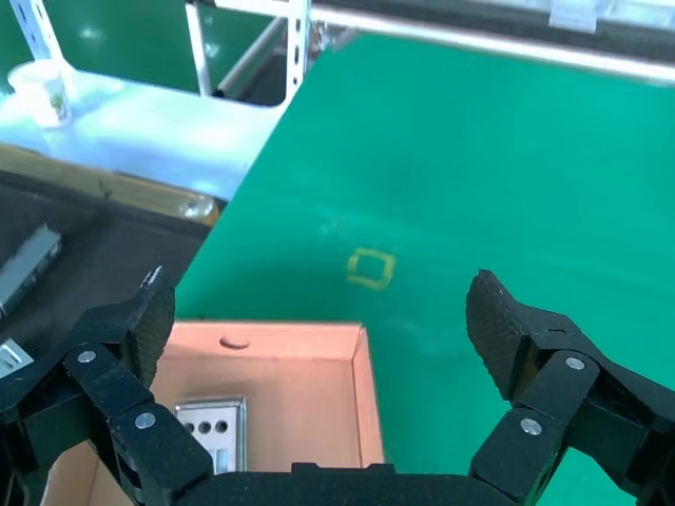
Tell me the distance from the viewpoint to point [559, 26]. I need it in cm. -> It's 81.0 cm away.
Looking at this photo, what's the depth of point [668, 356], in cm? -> 38.6 cm or so.
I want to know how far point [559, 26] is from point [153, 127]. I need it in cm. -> I get 70.0 cm.
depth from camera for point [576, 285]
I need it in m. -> Point [576, 285] sits about 0.426 m away.
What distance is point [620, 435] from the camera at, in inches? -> It's about 4.1 in away.
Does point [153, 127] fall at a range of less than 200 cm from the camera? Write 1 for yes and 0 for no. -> 1
